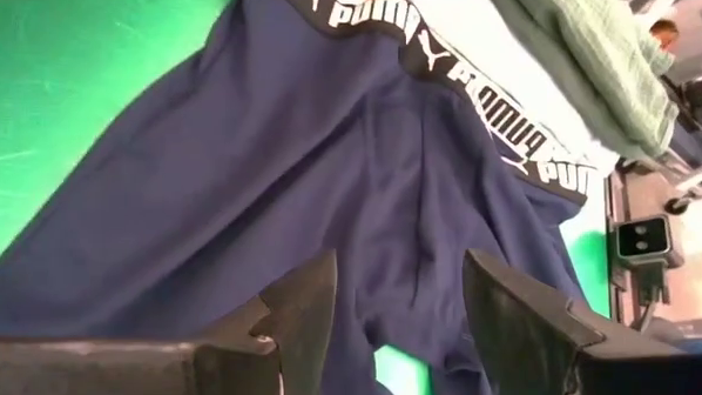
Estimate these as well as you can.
For this image, determine the depth of point x=245, y=98. I need it in centimeters. Return JSON. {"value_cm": 22.8}
what depth is point x=222, y=222 at
I need it in centimeters. Return JSON. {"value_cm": 19.3}
How long would a straight line from point x=222, y=222 to point x=419, y=280 be in centimeters? Return JSON. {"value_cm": 12.0}
Ranking point x=419, y=280 and point x=510, y=92 by distance from the camera, which comes out farther? Return JSON. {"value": "point x=510, y=92"}
From the camera's point of view, is point x=463, y=101 more than 20 centimetres away? Return JSON. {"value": true}
distance from camera to point x=322, y=227 in centimeters? Return JSON. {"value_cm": 22.2}
Distance between point x=510, y=92 and point x=322, y=227 please
I need it in centimeters. Return JSON. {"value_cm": 22.7}
Estimate the camera's range to point x=446, y=268. I need it in centimeters. Return JSON. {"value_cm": 24.7}
